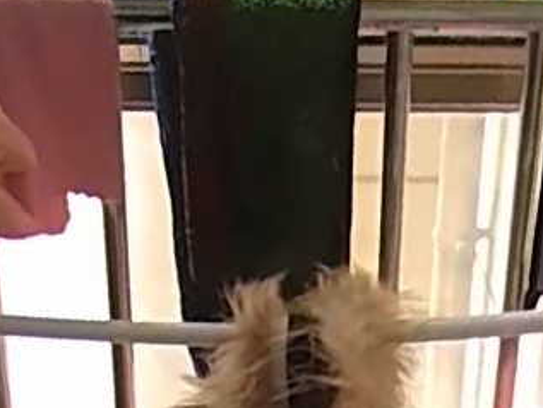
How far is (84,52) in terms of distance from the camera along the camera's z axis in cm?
92.8

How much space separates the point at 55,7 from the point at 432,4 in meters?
0.31

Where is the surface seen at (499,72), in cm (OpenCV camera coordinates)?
(19.3, -11.1, 83.4)

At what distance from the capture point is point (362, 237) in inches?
36.34

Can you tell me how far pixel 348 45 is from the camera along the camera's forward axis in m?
0.83

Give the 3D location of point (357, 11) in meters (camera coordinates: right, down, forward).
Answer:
(0.070, -0.158, 0.810)

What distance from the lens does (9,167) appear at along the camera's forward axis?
0.53m

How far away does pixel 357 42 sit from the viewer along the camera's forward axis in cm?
83.9

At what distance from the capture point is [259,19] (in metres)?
0.79

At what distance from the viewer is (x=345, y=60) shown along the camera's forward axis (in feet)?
2.73

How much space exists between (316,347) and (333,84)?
0.23 m

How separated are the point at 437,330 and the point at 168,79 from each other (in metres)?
0.29

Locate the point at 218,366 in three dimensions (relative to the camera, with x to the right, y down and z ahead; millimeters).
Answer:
(-38, 118, 758)

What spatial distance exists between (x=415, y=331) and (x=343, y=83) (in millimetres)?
226

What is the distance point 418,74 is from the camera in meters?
0.84

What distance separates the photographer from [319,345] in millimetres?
713
